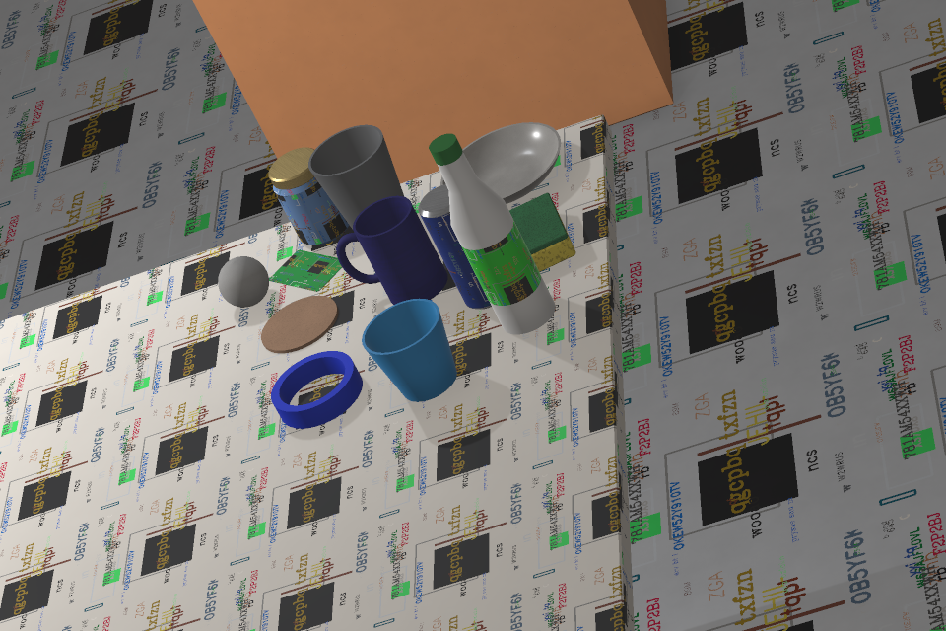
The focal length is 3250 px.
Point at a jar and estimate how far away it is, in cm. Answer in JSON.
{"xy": [305, 199], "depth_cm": 361.4}
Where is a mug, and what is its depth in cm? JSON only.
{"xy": [395, 250], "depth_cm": 344.1}
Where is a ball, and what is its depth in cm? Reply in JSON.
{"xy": [243, 281], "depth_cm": 357.8}
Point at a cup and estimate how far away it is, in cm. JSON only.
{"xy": [355, 170], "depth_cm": 353.7}
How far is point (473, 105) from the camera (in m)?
4.789
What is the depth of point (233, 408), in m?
3.469
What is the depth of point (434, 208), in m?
3.359
